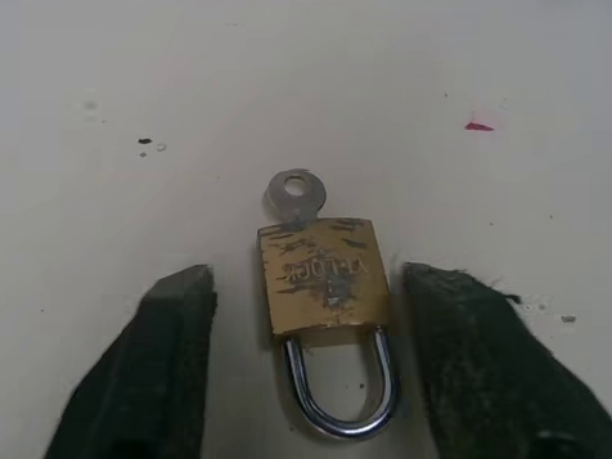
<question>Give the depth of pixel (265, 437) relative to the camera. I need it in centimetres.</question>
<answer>It's roughly 8.9 cm from the lens.</answer>
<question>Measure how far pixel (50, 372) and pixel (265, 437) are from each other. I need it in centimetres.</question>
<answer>Best guess: 4.2 cm.</answer>
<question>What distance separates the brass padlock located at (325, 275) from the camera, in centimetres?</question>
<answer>Approximately 9.8 cm.</answer>
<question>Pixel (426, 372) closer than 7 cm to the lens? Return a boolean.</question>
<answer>false</answer>
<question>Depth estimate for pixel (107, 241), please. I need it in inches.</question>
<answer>Approximately 4.2 in.</answer>
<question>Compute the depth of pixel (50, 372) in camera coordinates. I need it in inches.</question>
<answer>Somewhere near 3.6 in.</answer>
